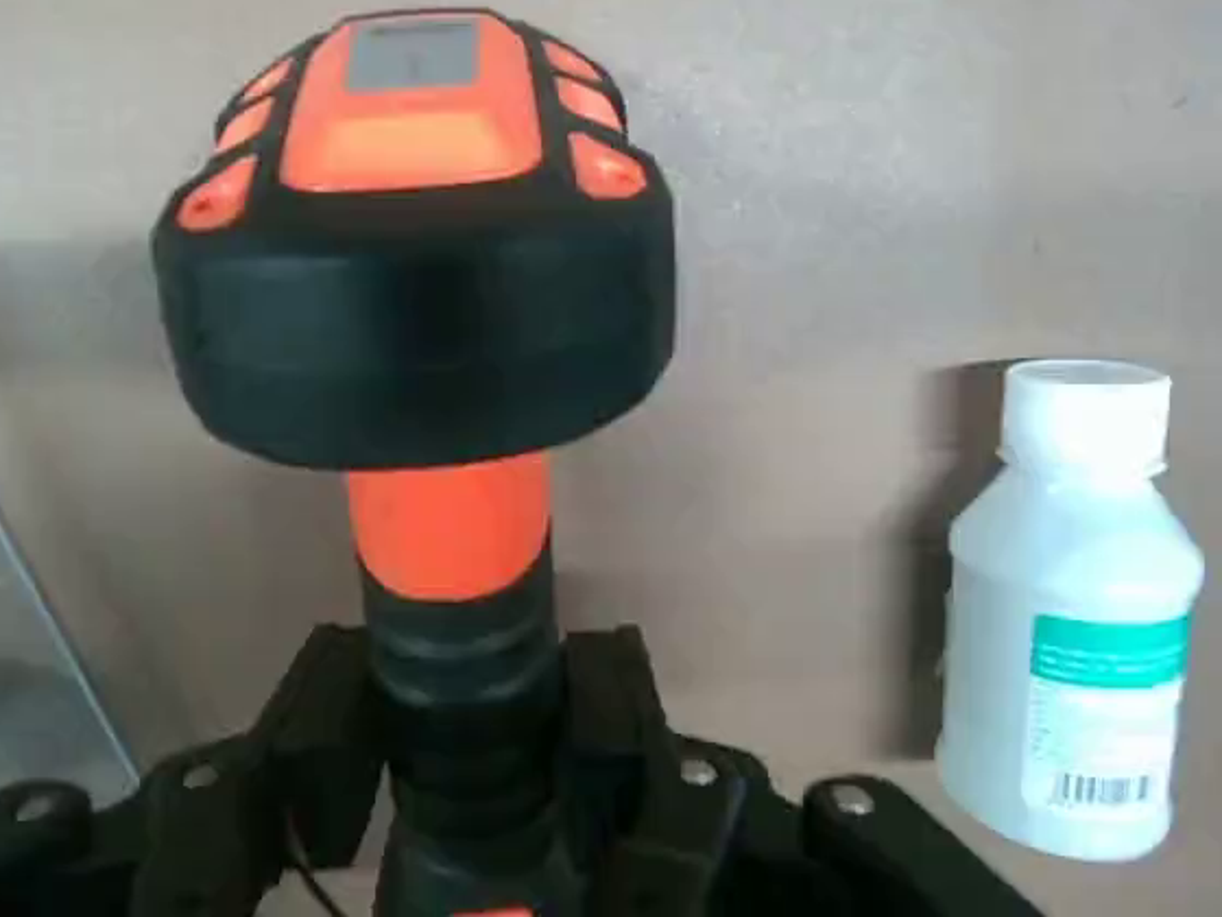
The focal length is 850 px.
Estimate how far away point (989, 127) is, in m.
0.18
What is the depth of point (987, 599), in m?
0.18
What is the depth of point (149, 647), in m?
0.21
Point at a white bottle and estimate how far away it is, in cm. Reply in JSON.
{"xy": [1081, 614], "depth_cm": 16.4}
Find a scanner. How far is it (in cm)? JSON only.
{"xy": [426, 241], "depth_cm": 8.0}
